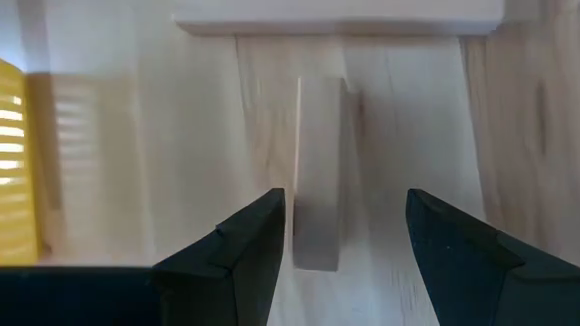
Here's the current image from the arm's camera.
Determine how far the end effector tips are from the yellow bin near [18, 227]. Give it in mm. No need to be exact. Reply in plain English.
Straight-line range from the fingertips to the yellow bin near [18, 227]: 140 millimetres.
